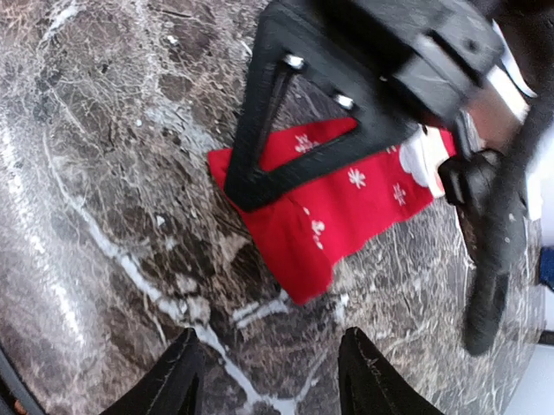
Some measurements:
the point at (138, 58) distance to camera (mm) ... 128
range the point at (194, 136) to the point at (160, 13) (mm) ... 78
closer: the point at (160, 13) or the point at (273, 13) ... point at (273, 13)
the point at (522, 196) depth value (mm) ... 83
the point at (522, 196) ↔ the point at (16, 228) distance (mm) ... 207
